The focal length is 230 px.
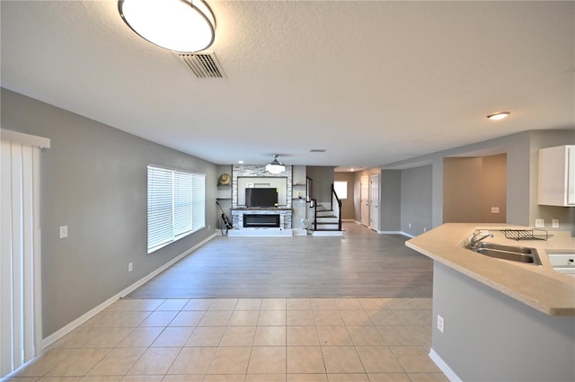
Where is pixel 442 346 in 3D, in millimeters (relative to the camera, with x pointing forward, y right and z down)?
(2014, 1354, 1358)

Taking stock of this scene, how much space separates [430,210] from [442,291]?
5.18m

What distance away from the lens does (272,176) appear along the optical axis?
26.3 ft

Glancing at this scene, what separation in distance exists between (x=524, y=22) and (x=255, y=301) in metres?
3.48

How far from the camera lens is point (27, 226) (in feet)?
6.76

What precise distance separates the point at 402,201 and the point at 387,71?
24.3 ft

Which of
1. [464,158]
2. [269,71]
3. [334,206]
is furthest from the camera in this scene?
[334,206]

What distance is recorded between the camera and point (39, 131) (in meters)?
2.19

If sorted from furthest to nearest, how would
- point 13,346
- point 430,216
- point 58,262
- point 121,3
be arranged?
point 430,216 → point 58,262 → point 13,346 → point 121,3

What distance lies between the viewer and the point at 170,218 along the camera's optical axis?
475 cm

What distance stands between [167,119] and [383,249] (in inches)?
220

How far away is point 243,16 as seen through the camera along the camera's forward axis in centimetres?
110

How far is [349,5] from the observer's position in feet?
3.38

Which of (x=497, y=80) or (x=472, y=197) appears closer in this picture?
(x=497, y=80)

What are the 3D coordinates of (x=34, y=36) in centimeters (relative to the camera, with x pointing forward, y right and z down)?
(124, -136, -83)

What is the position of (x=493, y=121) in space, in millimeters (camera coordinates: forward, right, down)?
(2760, 2468, -828)

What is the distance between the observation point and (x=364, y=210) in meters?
9.90

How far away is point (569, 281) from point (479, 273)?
0.42 m

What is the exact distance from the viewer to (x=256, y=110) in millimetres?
2389

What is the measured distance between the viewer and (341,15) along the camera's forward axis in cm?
108

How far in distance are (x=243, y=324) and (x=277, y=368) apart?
0.74 m

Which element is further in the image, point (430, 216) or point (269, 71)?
point (430, 216)

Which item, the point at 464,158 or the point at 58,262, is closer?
the point at 58,262
